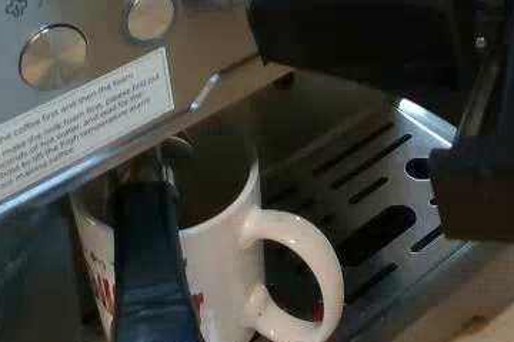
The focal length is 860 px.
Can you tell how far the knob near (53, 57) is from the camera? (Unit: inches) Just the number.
9.1
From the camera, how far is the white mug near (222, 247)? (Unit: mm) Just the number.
359
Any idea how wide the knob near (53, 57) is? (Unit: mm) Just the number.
18
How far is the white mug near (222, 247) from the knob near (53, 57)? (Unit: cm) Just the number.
15.3
